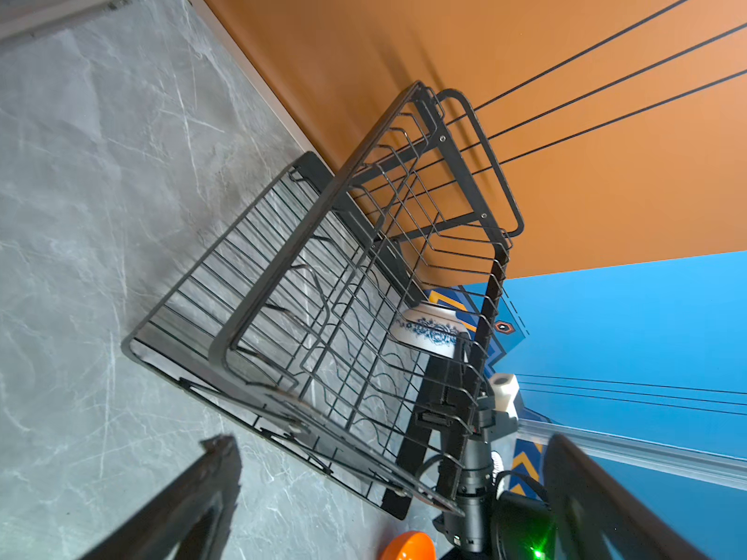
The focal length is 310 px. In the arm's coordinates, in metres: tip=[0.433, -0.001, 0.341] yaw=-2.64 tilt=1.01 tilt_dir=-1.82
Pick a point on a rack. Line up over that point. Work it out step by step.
Rack: at (267, 333)
Where the gripper would land: (143, 379)
Offset right in the picture ≈ 0.121 m
Offset up in the picture ≈ 0.043 m
Picture right, in the arm's axes = (cos(yaw), sin(yaw)) = (cos(-2.64), sin(-2.64)) = (-0.877, -0.481)
Picture up, in the arm's axes = (-sin(yaw), cos(yaw)) = (0.481, -0.877)
Move = offset right · picture right + offset up · picture up = 0.121 · (-0.877, -0.481) + 0.043 · (0.481, -0.877) = (-0.085, -0.096) m
Target = tip + move = (0.433, -0.001) + (-0.085, -0.096) = (0.348, -0.097) m
Distance to move = √((-0.085)² + (-0.096)²) = 0.128 m
Lined up before the move (within 0.02 m)? 0.128 ≥ 0.02, so no
